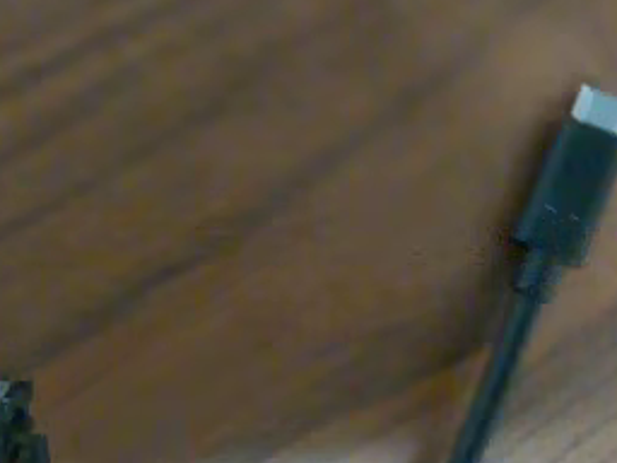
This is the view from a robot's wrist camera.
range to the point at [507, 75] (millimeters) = 133
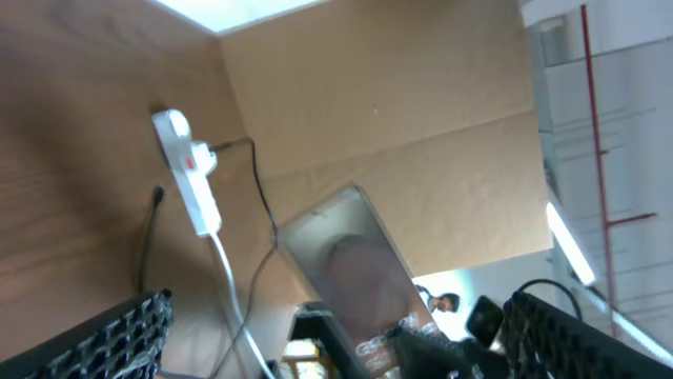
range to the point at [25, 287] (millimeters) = 283
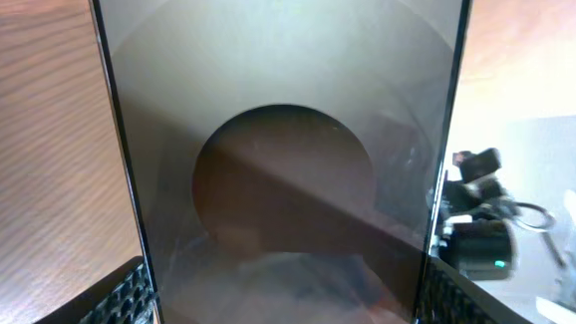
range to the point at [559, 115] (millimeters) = 778
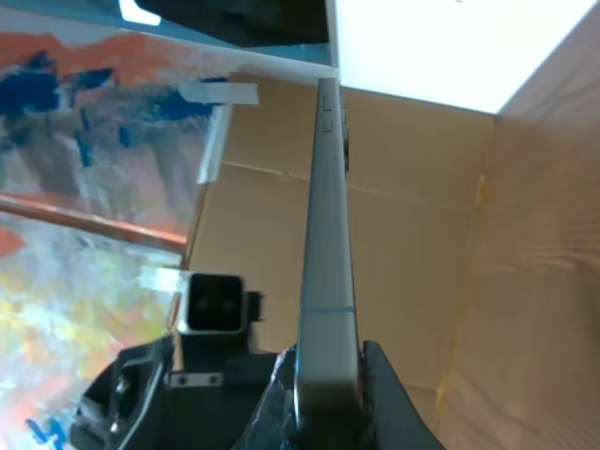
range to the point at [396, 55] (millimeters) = 776
